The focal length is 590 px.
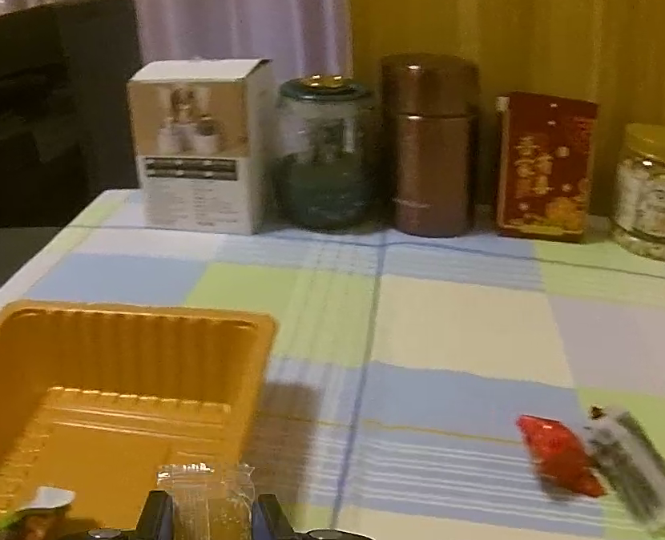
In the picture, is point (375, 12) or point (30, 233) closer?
point (375, 12)

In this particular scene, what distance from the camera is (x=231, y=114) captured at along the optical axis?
609 millimetres

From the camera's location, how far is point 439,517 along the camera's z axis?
1.099 feet

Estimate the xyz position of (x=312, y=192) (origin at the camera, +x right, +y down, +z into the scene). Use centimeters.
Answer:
(-2.0, -8.6, 66.2)

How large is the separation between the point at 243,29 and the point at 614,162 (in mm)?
1113

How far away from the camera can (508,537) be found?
31.9 cm

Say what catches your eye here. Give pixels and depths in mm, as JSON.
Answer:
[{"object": "pastel checked tablecloth", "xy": [493, 332], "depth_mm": 511}, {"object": "red wrapper", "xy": [558, 455], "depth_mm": 334}, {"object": "silver-grey sachet", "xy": [634, 466], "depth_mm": 331}]

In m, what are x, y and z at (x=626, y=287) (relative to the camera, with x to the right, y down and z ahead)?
(0.315, 0.007, 0.585)

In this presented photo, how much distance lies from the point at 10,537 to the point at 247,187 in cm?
45.1

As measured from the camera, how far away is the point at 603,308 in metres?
0.55

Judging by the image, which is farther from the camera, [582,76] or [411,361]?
[582,76]

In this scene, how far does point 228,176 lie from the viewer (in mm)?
643

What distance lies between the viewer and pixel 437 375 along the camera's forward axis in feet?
1.50

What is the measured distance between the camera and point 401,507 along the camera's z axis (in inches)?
13.45

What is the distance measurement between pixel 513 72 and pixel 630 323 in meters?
0.32

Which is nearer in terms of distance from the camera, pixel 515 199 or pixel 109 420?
pixel 109 420

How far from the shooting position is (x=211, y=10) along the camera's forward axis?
58.68 inches

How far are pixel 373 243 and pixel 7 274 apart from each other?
715 millimetres
